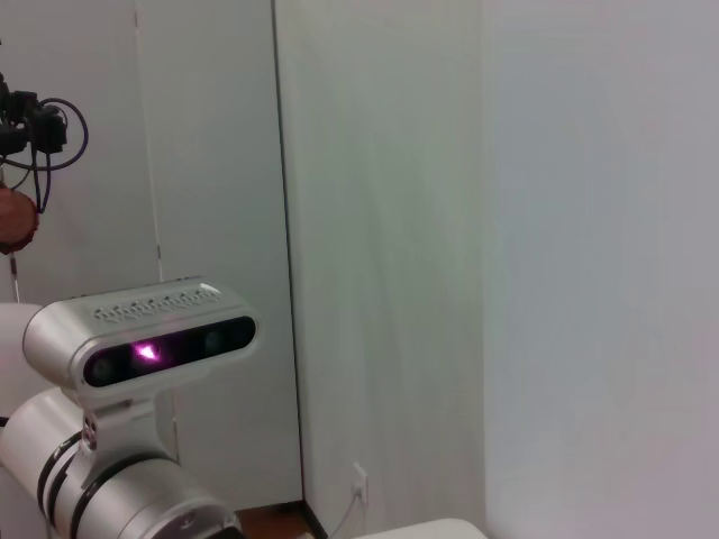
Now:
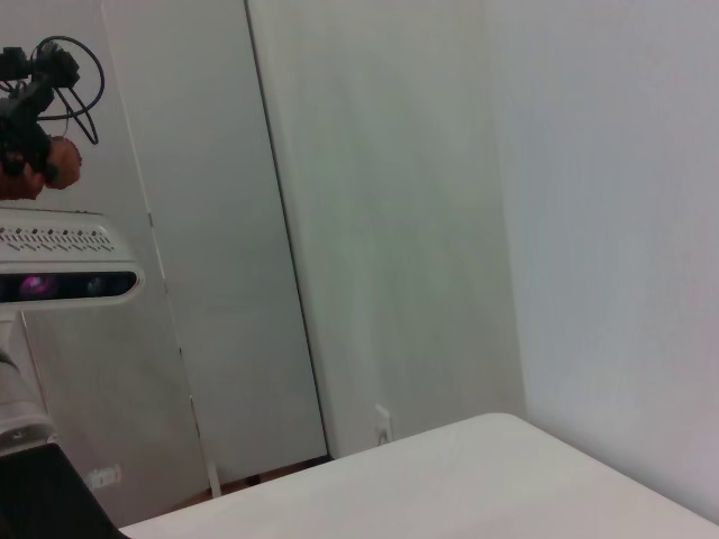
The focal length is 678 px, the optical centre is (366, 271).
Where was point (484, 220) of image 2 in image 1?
[474, 313]
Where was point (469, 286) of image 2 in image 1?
[453, 371]
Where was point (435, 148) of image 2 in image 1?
[435, 235]
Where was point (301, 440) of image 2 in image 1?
[278, 483]
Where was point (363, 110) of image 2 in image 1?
[373, 183]
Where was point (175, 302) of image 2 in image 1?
hidden
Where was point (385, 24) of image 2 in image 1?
[403, 111]
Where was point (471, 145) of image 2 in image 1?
[468, 241]
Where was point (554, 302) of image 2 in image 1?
[521, 428]
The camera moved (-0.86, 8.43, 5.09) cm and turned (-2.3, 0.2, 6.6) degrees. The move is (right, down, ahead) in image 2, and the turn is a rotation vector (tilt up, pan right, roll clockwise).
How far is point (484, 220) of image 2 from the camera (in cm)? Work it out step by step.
In image 1: (474, 313)
Lens distortion: small
Without the rotation = (474, 313) rotated by (2.3, -0.2, -6.6) degrees = (474, 273)
Parallax in y = 273 − 220 = 53 px
Pixels from centre = 273 − 271 = 2 px
Depth = (focal length × move down − pixels from centre × move ahead) ÷ parallax = (678 × 8.43 − 2 × 5.09) ÷ 53 = (5715.54 − 10.18) ÷ 53 = 5705.36 ÷ 53 = 107.6 cm
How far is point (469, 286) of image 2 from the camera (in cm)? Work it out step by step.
In image 1: (453, 371)
Lens distortion: small
Without the rotation = (453, 371) rotated by (2.3, -0.2, -6.6) degrees = (459, 333)
Parallax in y = 333 − 286 = 47 px
Pixels from centre = 333 − 271 = 62 px
Depth = (focal length × move down − pixels from centre × move ahead) ÷ parallax = (678 × 8.43 − 62 × 5.09) ÷ 47 = (5715.54 − 315.58) ÷ 47 = 5399.96 ÷ 47 = 114.9 cm
